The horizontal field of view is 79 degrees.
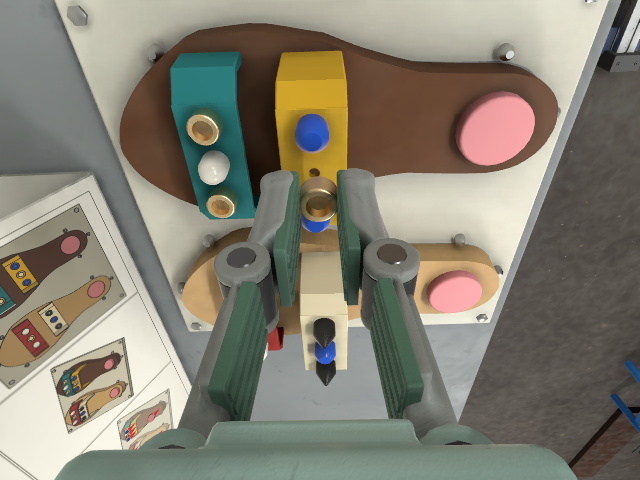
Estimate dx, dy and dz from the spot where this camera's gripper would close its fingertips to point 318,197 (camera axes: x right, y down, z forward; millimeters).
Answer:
(0, -9, 8)

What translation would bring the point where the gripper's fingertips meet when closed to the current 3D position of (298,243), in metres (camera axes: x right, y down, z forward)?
(-0.007, 0.008, 0.002)

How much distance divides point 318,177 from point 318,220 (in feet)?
0.052

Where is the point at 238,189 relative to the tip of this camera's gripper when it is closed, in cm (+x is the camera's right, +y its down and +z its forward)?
(-4.3, -2.0, 7.0)

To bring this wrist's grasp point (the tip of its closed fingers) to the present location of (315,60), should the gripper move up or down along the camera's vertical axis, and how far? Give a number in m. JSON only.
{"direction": "up", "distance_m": 0.077}

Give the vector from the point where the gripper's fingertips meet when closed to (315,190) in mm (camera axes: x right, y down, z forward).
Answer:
(-1, -11, 2)

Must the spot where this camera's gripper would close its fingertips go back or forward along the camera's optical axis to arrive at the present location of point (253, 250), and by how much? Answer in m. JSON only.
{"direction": "back", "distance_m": 0.032}

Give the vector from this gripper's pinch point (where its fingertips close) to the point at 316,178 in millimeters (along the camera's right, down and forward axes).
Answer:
(-1, -16, 7)

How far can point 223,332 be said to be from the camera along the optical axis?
8.6cm

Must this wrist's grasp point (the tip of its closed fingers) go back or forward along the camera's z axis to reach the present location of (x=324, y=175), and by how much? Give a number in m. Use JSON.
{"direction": "forward", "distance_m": 0.042}

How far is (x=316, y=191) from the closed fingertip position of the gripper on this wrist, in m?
0.011

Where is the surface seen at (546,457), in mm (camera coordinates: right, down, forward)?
(30, 29, 52)

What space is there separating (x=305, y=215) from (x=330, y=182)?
0.015m

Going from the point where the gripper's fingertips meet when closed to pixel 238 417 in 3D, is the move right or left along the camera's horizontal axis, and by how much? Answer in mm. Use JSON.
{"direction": "left", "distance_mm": 17}

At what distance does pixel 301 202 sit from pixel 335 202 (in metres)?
0.012

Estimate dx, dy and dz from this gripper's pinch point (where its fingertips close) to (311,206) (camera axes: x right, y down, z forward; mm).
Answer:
(-3, -6, 11)

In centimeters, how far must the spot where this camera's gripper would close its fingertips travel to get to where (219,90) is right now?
8.7

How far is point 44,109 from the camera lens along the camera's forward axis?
0.242 meters

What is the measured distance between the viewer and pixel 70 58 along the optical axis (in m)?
0.223

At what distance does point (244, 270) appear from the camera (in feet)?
0.326
